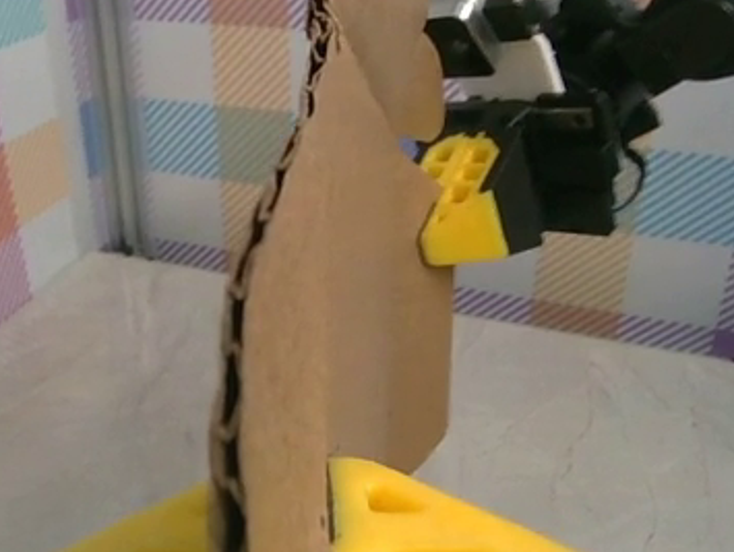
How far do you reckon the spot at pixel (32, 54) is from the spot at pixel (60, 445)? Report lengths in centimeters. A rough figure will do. 38
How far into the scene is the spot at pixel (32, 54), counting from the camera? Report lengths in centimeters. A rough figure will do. 75
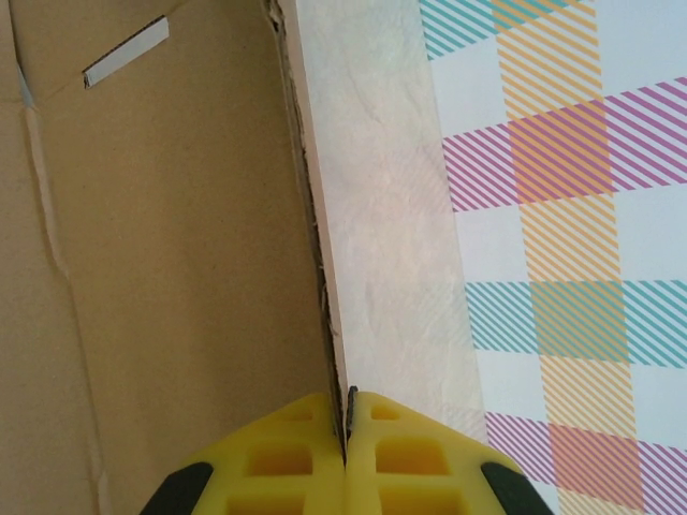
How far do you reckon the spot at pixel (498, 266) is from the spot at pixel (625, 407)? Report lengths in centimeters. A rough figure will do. 19
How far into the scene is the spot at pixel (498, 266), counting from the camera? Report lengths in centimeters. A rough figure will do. 49
